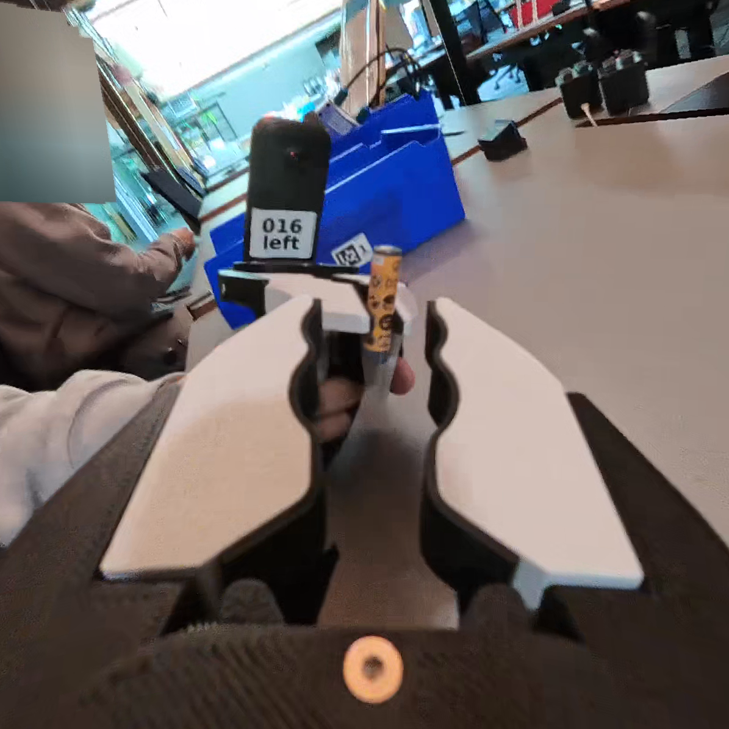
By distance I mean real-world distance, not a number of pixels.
The distance from the spot at column 159, row 553 to the spot at column 431, row 70 is 470 centimeters.
From the lens, the spot at column 159, row 553 is about 7 centimeters away.
Of the spot at column 702, row 321 and the spot at column 431, row 70, the one sitting further away is the spot at column 431, row 70.
The distance separating the spot at column 381, row 236 and the spot at column 702, row 321 is roughly 33 centimeters.
Between the spot at column 596, row 337 and the spot at column 174, row 484, the object deeper in the scene is the spot at column 596, row 337.
From where the picture was taken, the spot at column 657, row 545 is about 7 centimeters away.
Measured point to point, the spot at column 596, row 337 and the spot at column 657, row 545 are 23 centimeters apart.
